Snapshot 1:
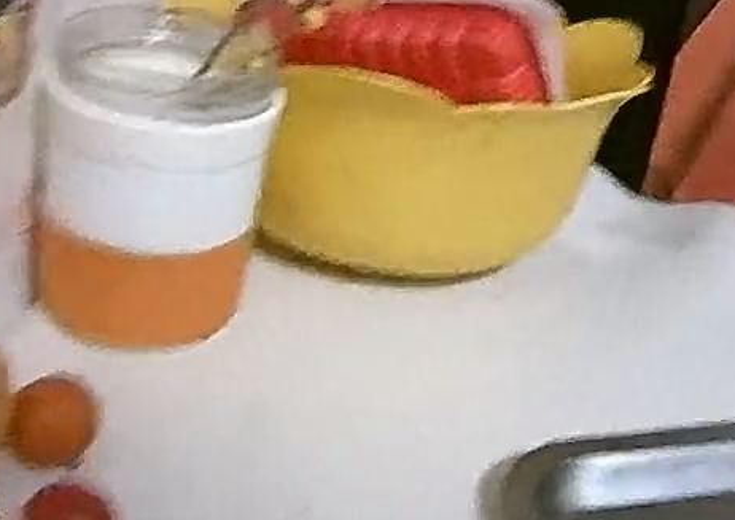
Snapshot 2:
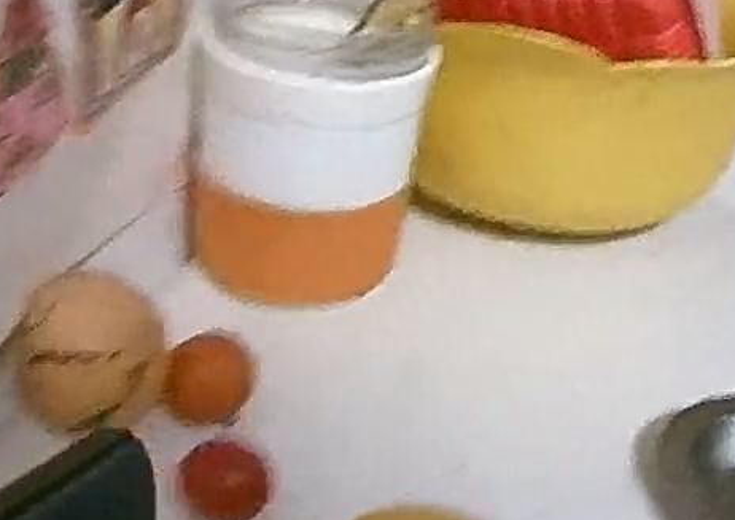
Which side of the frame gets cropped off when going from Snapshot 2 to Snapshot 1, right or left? left
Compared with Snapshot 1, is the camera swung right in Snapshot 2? no
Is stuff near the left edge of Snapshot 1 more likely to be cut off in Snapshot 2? no
